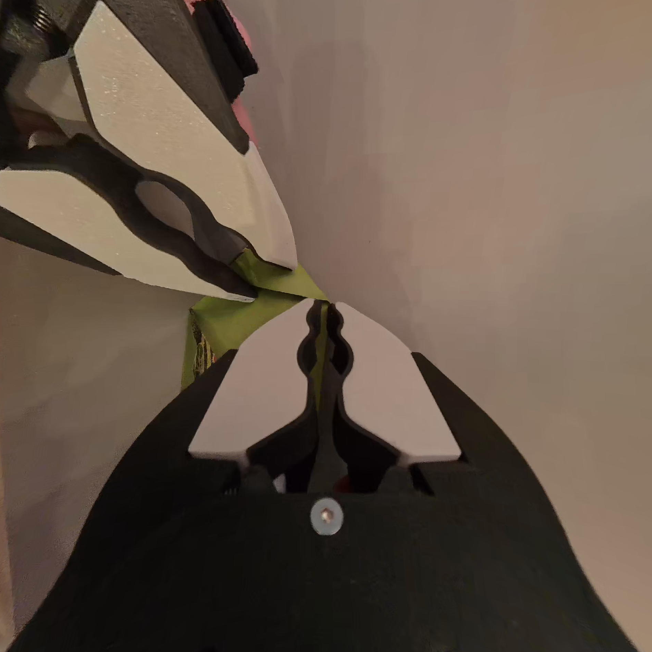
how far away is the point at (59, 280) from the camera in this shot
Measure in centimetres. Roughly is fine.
About 16 centimetres
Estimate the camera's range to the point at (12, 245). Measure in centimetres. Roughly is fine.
About 16 centimetres
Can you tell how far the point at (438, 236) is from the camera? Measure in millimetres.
About 145 millimetres
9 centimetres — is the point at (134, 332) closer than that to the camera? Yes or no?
No
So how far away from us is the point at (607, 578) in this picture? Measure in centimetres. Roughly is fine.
About 13 centimetres
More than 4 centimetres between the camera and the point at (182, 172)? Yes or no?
Yes
